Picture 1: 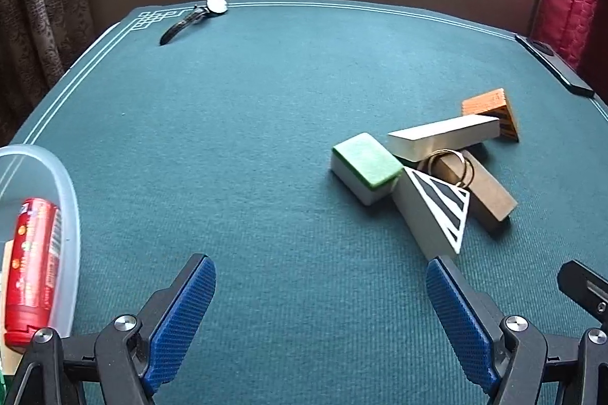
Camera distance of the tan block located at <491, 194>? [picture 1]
About 0.183 m.
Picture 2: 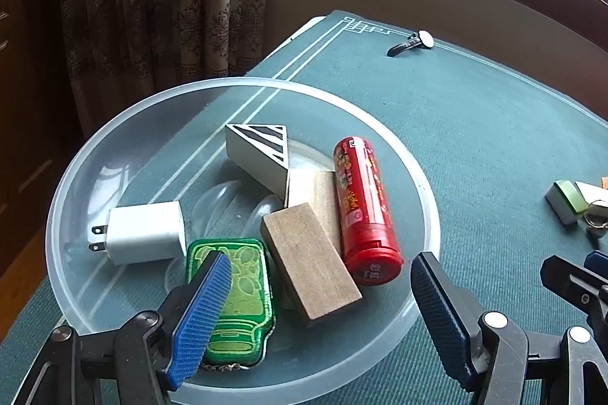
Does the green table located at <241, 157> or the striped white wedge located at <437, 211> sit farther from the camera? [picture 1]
The green table.
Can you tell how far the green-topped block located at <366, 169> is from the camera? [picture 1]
About 0.182 m.
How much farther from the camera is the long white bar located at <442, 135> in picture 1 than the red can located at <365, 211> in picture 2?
0.037 m.
